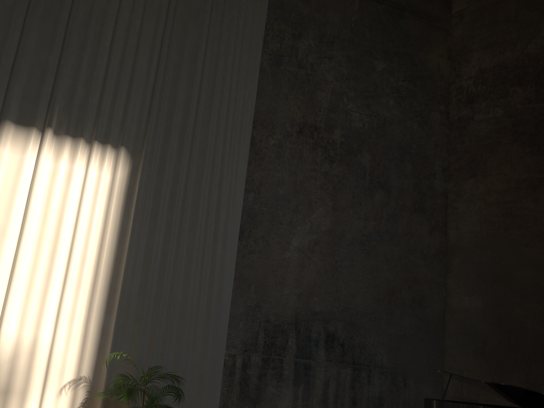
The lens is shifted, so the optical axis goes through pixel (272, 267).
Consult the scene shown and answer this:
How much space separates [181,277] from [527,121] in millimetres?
6723

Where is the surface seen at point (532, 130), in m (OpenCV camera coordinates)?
(4.65, -2.45, 8.35)

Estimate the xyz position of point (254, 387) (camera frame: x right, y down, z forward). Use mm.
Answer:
(-263, 1838, 7125)

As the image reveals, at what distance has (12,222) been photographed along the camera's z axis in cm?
637

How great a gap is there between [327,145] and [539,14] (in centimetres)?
488

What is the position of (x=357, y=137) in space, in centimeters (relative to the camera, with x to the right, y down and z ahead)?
(155, -236, 850)

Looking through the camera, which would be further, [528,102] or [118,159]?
[528,102]

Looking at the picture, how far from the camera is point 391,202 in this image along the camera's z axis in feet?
27.8

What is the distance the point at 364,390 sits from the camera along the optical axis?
765cm

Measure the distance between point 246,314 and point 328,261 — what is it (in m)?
1.69

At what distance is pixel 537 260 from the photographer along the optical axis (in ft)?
25.6

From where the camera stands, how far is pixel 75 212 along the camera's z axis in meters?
6.70

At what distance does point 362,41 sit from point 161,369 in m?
7.03

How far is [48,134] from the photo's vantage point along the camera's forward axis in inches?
262

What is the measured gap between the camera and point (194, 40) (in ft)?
25.2

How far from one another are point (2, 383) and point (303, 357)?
13.9 feet

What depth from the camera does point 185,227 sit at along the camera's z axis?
7072mm

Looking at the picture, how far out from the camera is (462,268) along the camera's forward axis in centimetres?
834

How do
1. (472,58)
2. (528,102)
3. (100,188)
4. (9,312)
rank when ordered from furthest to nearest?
1. (472,58)
2. (528,102)
3. (100,188)
4. (9,312)

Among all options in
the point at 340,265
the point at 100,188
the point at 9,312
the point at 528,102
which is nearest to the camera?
the point at 9,312

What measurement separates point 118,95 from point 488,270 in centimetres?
672

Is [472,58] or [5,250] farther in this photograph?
[472,58]

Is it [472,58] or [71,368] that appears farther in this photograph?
[472,58]
